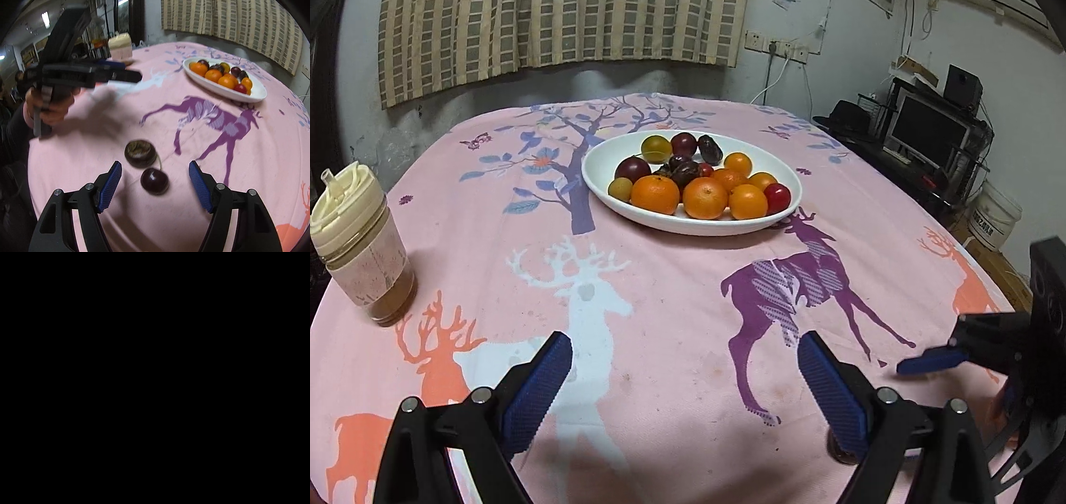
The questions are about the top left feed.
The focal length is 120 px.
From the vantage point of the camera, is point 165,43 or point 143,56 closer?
point 143,56

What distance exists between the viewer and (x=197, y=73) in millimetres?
260

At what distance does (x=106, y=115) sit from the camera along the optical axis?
20.9 centimetres

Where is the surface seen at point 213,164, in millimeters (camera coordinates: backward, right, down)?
(-139, 75, 42)

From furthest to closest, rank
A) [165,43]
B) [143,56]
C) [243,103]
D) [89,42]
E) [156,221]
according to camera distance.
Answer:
1. [89,42]
2. [165,43]
3. [143,56]
4. [243,103]
5. [156,221]

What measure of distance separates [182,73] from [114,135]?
255 mm

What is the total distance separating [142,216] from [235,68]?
43.6cm

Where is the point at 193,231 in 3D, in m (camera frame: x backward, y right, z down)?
(-0.088, 0.039, 0.103)

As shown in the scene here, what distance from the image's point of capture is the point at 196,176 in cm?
9.9

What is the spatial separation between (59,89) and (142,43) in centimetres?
133.3

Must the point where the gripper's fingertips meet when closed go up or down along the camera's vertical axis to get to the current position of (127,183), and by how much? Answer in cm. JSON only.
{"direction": "down", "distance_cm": 2.3}

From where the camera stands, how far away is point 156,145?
0.538 feet

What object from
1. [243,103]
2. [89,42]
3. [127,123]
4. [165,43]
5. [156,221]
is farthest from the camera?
[89,42]

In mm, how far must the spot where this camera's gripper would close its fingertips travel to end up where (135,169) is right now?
29

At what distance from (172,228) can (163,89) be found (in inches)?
9.87

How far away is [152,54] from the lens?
17.40 inches

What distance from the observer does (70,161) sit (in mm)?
148

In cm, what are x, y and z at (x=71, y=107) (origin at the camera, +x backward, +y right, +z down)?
(-24.2, -21.3, -6.2)

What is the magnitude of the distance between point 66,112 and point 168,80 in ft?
0.787

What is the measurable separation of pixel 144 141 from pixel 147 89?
0.510ft

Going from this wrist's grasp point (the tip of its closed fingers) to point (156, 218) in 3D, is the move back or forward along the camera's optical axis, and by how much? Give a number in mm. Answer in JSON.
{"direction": "back", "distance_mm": 29}

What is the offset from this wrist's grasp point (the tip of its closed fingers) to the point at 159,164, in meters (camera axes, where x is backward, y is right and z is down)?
(-0.016, 0.004, 0.004)

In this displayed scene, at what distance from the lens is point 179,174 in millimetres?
134

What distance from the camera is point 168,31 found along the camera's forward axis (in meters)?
1.046

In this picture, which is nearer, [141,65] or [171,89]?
[171,89]

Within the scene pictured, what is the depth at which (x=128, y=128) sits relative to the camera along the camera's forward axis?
0.186 meters
